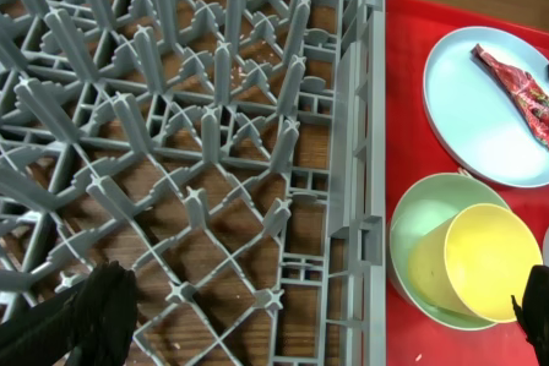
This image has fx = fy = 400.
Is the red tray at <420, 21> farther from the right or left edge of the photo?
left
Would a gripper entering from the left border of the photo reach the yellow cup at <472, 260> sooner than one entering from the right border?
no
Would a gripper entering from the right border of the photo reach the red tray at <420, 21> sooner than one entering from the left border?
yes
